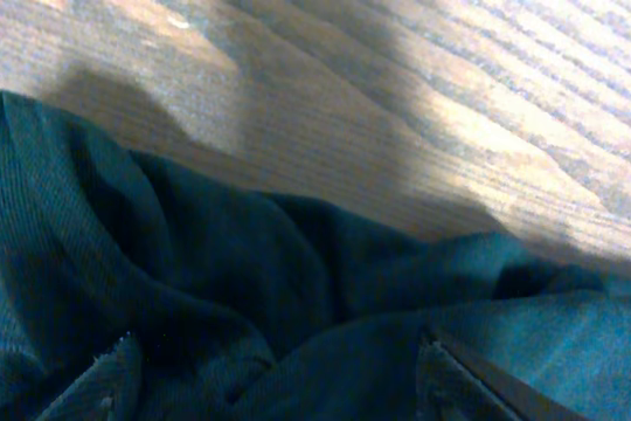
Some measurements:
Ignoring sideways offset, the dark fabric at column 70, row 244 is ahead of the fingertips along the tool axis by 0.01 metres.
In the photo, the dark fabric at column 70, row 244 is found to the left of the gripper.
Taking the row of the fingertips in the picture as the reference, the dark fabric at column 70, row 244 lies above it.
